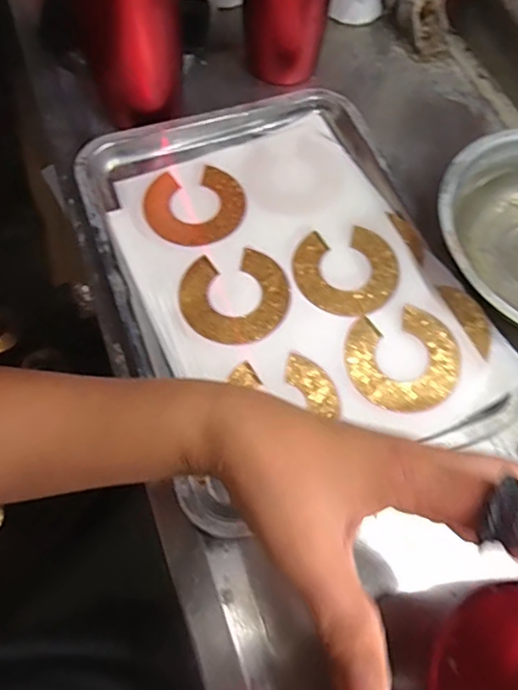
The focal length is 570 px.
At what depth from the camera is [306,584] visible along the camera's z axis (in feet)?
0.688

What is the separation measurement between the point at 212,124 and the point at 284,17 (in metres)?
0.115

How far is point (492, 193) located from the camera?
0.469m

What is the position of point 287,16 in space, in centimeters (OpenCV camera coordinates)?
(2.6, -29.3, 48.8)

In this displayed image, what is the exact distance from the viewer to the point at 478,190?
46.8 centimetres

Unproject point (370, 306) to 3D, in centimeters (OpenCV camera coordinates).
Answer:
(8.7, -3.0, 43.6)

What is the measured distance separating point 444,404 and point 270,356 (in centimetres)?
13.0

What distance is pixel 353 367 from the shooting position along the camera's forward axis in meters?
0.416

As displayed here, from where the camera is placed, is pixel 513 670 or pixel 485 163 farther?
pixel 485 163

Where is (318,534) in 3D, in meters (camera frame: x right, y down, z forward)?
(0.022, 0.070, 0.214)

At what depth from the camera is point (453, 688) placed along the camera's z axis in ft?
0.646

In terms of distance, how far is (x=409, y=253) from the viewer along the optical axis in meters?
0.451

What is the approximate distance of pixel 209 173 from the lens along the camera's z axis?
1.591ft

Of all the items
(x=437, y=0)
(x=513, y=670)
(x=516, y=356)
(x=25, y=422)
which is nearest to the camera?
(x=513, y=670)

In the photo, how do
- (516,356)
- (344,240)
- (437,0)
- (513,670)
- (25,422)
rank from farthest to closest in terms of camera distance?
1. (437,0)
2. (344,240)
3. (516,356)
4. (25,422)
5. (513,670)

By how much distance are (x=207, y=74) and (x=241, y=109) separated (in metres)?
0.078

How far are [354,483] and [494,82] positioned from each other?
56.7 centimetres

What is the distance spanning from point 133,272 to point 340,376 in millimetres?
175

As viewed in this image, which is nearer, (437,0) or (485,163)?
(485,163)

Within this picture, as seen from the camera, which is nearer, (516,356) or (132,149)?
(516,356)

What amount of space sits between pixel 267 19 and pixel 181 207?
19.2 centimetres

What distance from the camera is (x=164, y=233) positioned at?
0.461 m

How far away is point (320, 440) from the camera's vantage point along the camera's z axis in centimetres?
22.7
